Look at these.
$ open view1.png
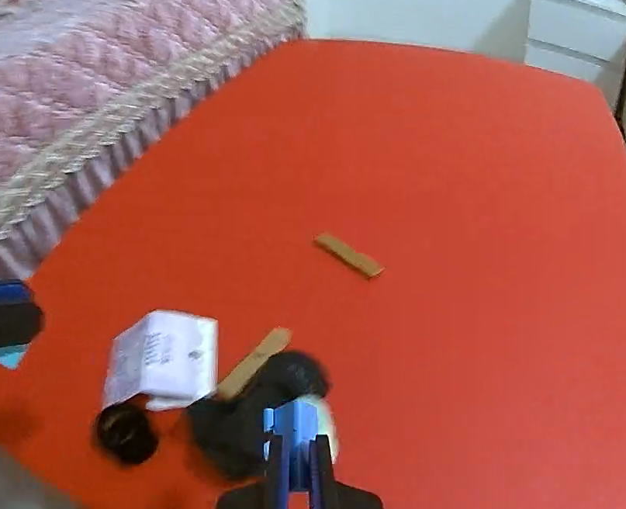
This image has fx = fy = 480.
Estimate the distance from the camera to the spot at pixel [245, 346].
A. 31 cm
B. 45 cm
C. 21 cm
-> A.
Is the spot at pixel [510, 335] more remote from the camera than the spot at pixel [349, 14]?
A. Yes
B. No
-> B.
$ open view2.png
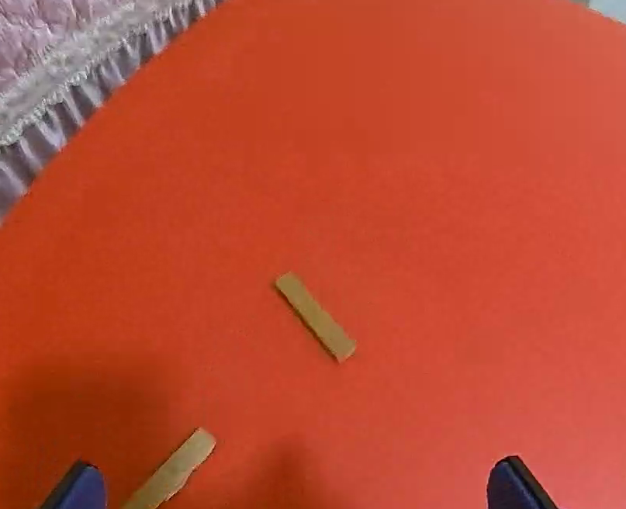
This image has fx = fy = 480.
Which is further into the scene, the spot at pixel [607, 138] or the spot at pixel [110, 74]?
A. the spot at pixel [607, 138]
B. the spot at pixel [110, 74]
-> B.
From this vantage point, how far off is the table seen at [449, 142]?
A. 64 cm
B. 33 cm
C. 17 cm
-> B.
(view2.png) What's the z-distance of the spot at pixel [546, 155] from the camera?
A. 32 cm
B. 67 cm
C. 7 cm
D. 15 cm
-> A.
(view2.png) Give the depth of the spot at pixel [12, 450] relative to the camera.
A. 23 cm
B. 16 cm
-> A.
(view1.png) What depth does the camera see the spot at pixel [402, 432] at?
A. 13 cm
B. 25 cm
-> B.
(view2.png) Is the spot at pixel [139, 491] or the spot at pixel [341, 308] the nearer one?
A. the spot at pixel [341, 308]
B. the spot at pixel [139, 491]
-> B.
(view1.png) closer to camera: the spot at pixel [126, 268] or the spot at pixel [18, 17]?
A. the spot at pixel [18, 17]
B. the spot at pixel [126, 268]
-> B.
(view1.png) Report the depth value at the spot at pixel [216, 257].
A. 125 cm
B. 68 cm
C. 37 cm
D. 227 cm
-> C.
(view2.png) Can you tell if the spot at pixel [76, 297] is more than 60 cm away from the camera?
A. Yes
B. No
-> B.
